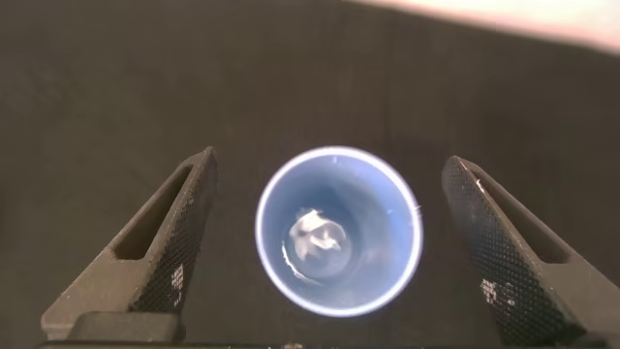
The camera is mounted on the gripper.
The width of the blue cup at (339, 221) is 79 mm.
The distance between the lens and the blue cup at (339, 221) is 243 mm.
